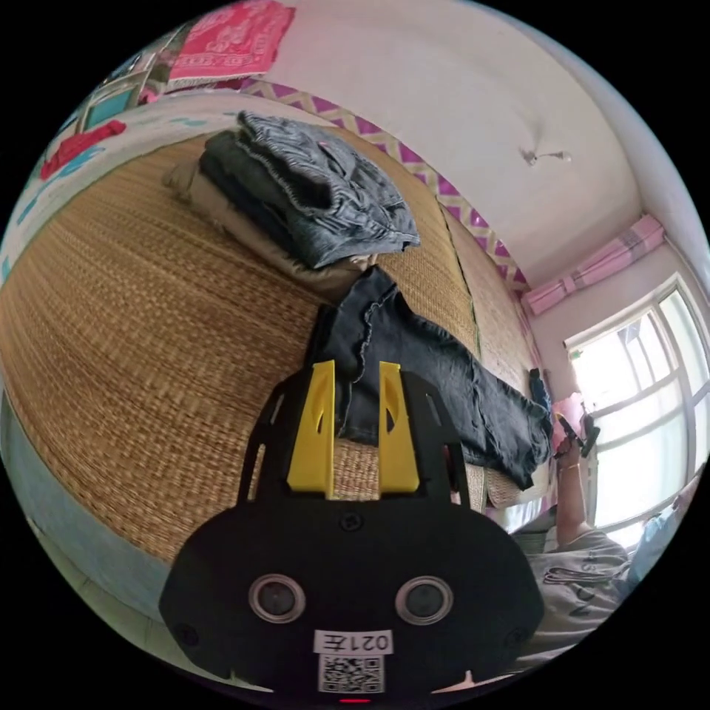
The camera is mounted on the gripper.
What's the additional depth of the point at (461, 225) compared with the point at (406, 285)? about 61.1 inches
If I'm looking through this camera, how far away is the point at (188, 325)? about 9.9 inches
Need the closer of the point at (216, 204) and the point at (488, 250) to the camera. the point at (216, 204)
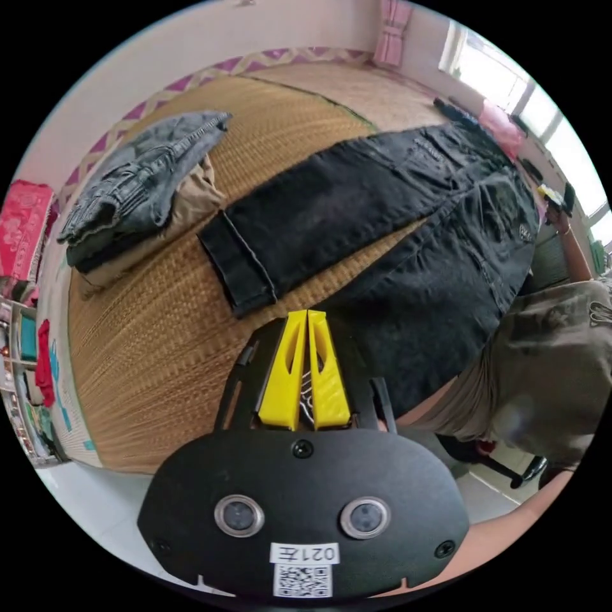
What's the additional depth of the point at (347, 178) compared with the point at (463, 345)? about 2.6 inches
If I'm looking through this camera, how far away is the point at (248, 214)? about 12.8 inches
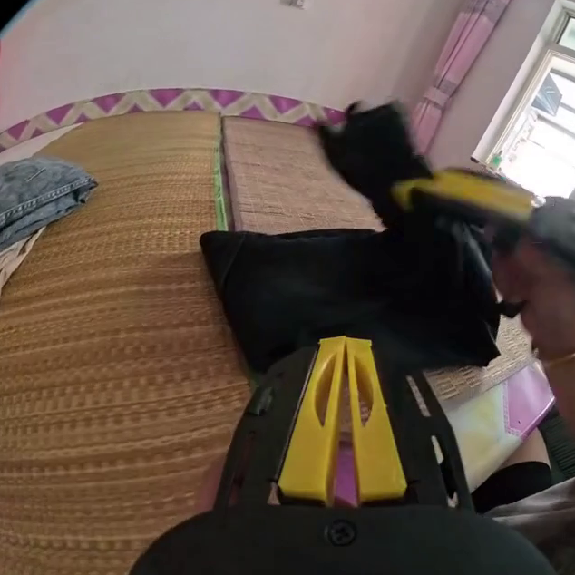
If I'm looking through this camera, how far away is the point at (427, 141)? about 99.9 inches
